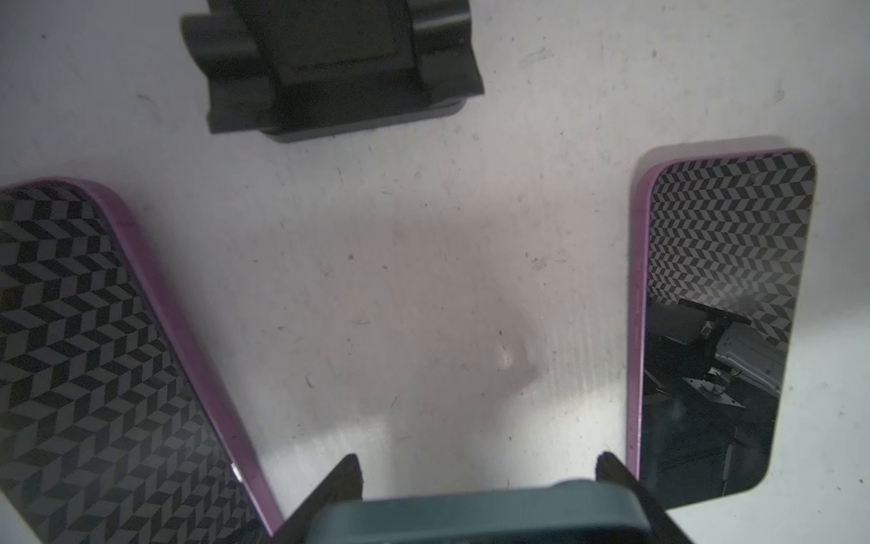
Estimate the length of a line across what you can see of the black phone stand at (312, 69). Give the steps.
Physical size: about 7.0 cm
Endpoints: (200, 69), (478, 69)
Apparent size = 478 - 200 = 278 px
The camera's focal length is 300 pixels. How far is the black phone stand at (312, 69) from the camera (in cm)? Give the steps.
Depth = focal length * physical size / apparent size = 300 * 7.0 / 278 = 7.6 cm
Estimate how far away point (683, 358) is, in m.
0.14
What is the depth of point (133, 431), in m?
0.10
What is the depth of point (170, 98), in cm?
9.5
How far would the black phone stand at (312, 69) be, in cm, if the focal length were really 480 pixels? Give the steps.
Depth = focal length * physical size / apparent size = 480 * 7.0 / 278 = 12.1 cm
